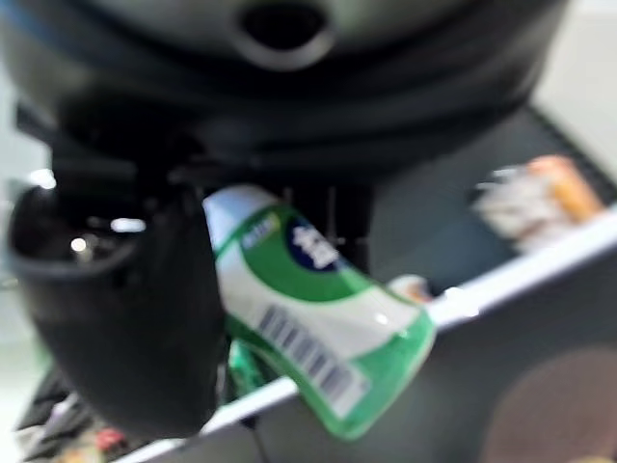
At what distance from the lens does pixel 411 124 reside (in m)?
0.061

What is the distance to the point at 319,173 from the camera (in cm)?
7.0

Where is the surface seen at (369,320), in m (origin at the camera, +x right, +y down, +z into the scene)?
(0.016, 0.021, 0.076)

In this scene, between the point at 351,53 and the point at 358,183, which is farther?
the point at 358,183

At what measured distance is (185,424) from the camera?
0.064 meters

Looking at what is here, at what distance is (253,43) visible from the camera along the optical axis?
0.042 meters

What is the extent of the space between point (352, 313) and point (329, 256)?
0.062 feet

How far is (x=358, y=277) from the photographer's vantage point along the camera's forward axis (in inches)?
3.37

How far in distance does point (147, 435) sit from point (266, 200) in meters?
0.068

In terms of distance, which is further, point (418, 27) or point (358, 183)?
point (358, 183)

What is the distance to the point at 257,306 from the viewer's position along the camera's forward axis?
8.0cm

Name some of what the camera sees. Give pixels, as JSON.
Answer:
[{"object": "container", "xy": [308, 300]}]

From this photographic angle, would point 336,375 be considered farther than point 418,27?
Yes

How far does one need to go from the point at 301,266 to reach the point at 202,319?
0.030 m

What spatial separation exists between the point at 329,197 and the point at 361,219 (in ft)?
0.063

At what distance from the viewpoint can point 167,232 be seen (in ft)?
0.171

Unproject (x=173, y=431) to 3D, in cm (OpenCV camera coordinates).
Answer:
(-2.9, 4.2, 6.3)

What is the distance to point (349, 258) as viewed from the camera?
5.33 inches
